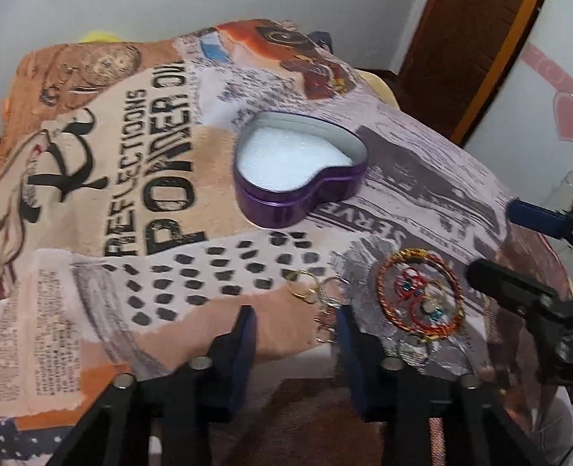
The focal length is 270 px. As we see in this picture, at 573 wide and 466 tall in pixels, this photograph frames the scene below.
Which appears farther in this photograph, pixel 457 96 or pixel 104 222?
pixel 457 96

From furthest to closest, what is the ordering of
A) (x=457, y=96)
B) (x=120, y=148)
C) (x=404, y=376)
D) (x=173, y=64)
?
(x=457, y=96) → (x=173, y=64) → (x=120, y=148) → (x=404, y=376)

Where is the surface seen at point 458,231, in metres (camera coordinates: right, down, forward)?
(0.137, -0.003, 0.181)

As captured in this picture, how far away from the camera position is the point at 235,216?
0.590ft

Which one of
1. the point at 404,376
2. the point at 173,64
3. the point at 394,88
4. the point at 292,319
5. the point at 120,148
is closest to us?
the point at 404,376

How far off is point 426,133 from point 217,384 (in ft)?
1.10

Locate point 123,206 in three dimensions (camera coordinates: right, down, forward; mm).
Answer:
(-114, -20, 161)

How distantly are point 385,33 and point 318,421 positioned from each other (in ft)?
7.22

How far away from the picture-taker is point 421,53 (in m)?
1.47

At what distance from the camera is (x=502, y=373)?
112mm

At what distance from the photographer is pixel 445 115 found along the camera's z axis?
151.4cm

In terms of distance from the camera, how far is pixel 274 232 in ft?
0.57

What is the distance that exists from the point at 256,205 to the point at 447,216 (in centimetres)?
15.4

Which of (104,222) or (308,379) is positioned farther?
(104,222)

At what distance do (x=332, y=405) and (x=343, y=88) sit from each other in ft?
1.31

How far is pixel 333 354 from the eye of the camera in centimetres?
12.7

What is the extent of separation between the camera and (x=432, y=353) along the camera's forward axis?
12.5cm

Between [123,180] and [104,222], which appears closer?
[104,222]

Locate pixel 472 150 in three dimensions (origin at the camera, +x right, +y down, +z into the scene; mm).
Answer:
(866, -404, 983)

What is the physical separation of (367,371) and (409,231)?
12.9 cm

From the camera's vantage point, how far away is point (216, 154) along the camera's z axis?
20.6cm

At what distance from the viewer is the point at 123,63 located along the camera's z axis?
1.160 feet

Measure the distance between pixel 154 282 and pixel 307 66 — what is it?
439mm
